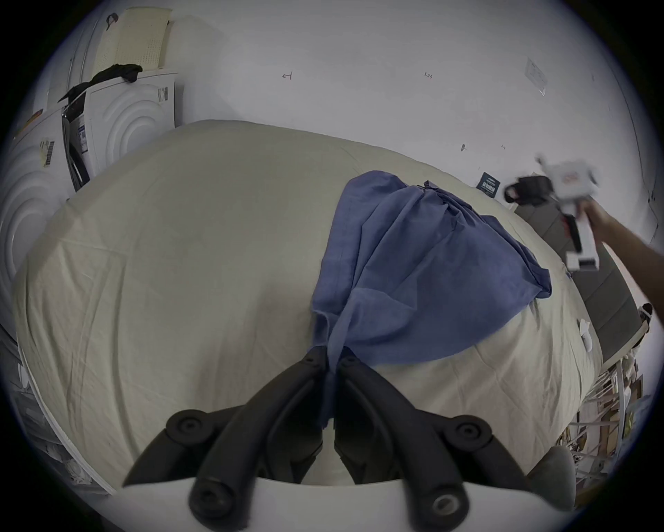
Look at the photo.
What's the 3D distance the point at [371, 219] to the point at [258, 281] in mm? Leave out the unit.
170
What's the 3D distance the point at [256, 329] to the point at [198, 200] in mm? Leave out the unit.
224
What's the 3D distance the point at [219, 318] to the point at [269, 182] in mm? Leave out the unit.
251
Depth check: which is nearer the camera, the point at [371, 219] or the point at [256, 329]?
point at [256, 329]
From the camera, how far is the point at [459, 224] in mm? Leave out the unit.
306
what depth is the point at [198, 200] at
(in mm) Leave out the unit.
239
